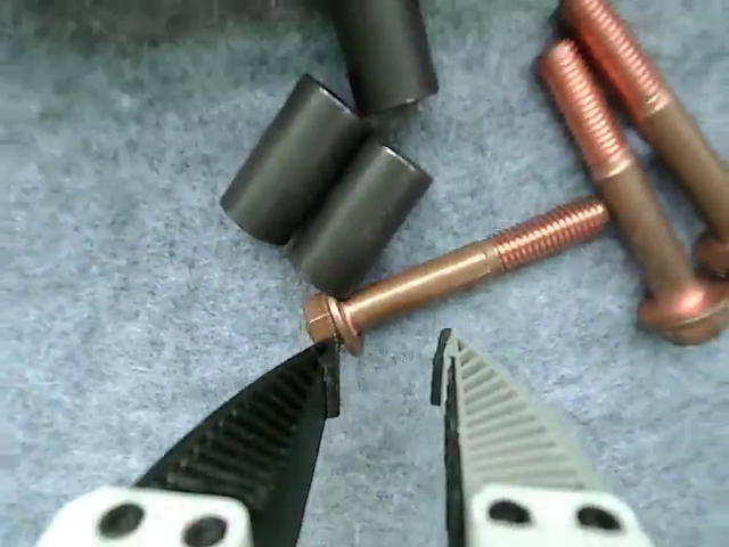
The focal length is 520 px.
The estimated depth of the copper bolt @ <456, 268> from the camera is 11.5 cm.
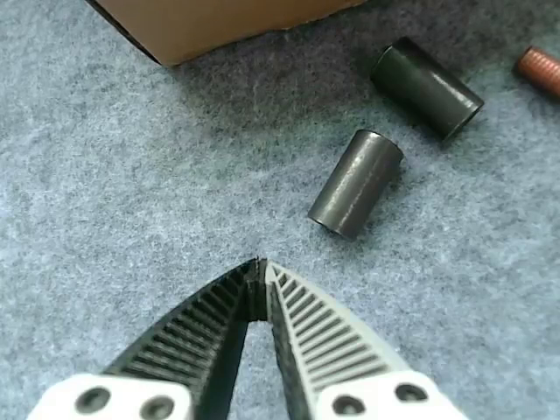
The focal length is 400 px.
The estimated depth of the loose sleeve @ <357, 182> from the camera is 12.2 cm.
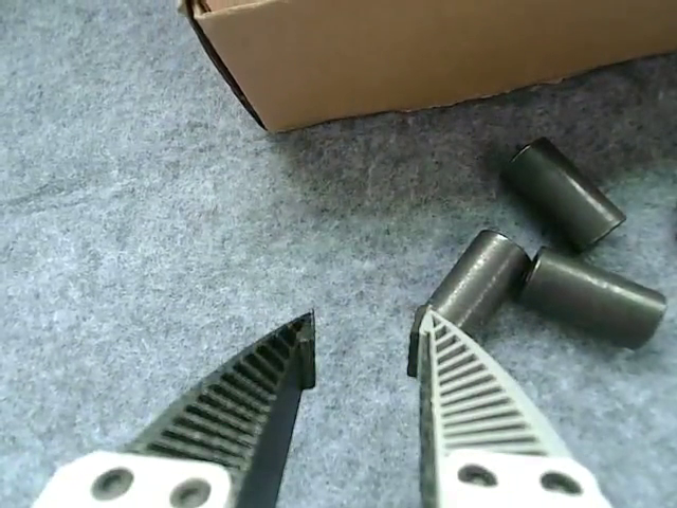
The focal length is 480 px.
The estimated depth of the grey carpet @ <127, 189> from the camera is 16.7 cm.
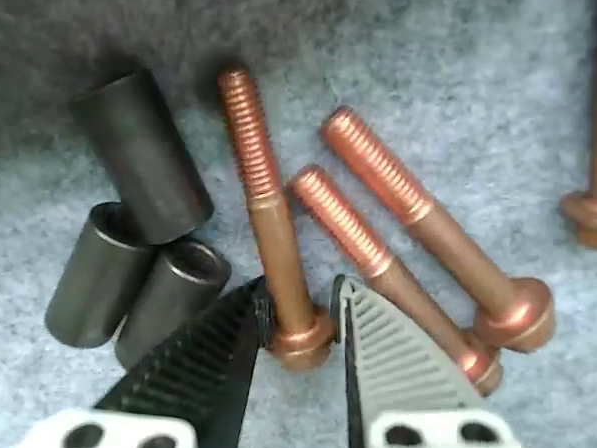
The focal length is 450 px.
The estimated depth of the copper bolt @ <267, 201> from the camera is 9.5 cm.
